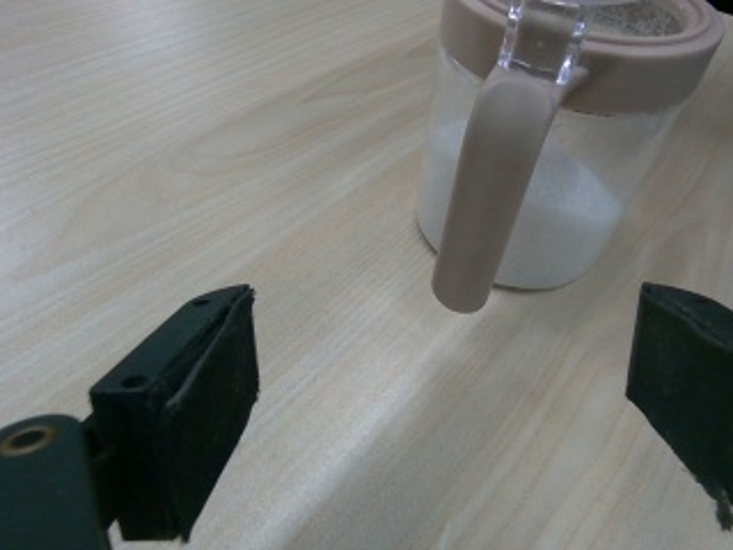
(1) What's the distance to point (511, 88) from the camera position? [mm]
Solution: Around 108 millimeters.
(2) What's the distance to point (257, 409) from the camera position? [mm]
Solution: Around 150 millimeters.
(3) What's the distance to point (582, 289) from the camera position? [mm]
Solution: Around 186 millimeters.
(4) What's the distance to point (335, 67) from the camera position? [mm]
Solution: Around 296 millimeters.
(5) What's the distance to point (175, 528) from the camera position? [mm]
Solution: Around 69 millimeters.
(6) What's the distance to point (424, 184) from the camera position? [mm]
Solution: Around 190 millimeters.
